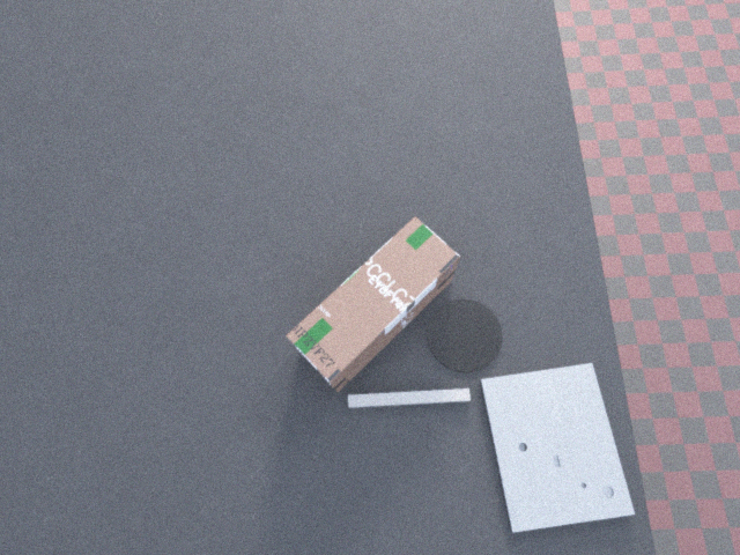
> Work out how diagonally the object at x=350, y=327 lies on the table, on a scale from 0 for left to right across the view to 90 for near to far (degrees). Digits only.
44
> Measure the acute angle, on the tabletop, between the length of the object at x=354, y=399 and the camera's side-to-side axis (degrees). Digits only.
3
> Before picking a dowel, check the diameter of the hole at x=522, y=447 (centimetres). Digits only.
1
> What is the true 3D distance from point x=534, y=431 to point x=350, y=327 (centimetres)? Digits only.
23
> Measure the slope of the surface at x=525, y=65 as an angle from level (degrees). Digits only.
0
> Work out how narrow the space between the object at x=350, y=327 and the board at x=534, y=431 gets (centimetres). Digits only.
11
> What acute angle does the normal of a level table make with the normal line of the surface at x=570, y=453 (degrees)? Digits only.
0
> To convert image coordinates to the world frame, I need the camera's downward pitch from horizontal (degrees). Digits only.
71
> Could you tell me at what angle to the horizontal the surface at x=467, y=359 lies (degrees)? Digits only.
0
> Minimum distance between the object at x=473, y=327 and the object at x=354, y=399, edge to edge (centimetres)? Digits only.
2
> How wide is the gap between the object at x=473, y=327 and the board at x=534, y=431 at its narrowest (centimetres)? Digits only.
1
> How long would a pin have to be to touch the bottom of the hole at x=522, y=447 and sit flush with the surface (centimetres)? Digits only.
1
